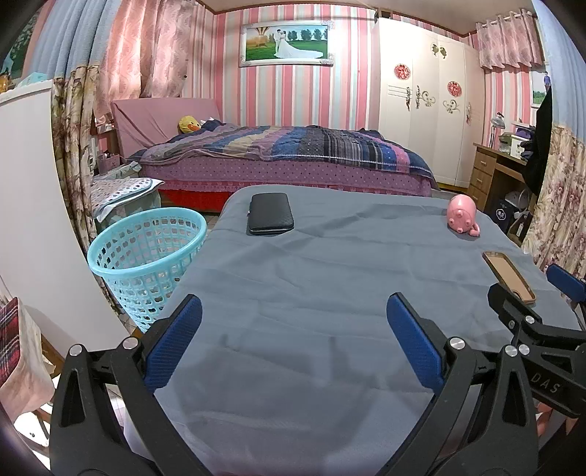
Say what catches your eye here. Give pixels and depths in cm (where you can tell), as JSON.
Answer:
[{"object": "white cabinet", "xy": [33, 219]}, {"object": "grey-clothed table", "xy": [329, 293], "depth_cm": 27.1}, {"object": "black case", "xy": [270, 213], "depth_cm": 43.2}, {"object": "light blue plastic basket", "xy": [146, 256], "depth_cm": 47.0}, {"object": "bed", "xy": [286, 164], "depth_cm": 130.0}]

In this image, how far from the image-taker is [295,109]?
2.889 meters

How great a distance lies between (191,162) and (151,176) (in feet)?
1.285

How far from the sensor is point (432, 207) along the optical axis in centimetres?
49.3

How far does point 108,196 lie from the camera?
2.078 ft

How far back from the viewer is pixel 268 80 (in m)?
2.702

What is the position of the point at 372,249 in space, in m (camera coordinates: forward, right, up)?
(0.357, 0.131, -0.027)

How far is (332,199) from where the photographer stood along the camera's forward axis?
53.0 cm

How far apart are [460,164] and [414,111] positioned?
3.167ft

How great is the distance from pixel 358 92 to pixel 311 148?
216.1 cm

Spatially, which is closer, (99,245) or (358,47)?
(99,245)

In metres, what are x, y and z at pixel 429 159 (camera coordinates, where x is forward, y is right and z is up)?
(2.398, 1.730, 0.933)

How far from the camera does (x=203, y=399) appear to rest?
0.146 meters

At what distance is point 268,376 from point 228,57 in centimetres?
374.5

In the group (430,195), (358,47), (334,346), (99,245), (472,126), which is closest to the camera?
(334,346)

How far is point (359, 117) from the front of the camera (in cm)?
282.7

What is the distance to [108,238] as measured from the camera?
366 millimetres

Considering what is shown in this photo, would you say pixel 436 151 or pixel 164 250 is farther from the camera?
pixel 436 151
